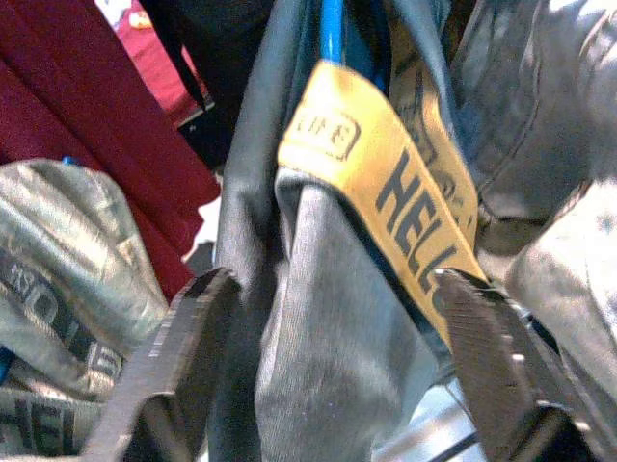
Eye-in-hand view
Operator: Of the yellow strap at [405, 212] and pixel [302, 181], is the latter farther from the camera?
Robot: No.
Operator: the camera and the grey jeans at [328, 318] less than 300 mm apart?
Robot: Yes.
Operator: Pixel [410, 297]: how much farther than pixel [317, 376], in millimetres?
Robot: 38 mm.
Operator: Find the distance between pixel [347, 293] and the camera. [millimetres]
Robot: 116 mm.
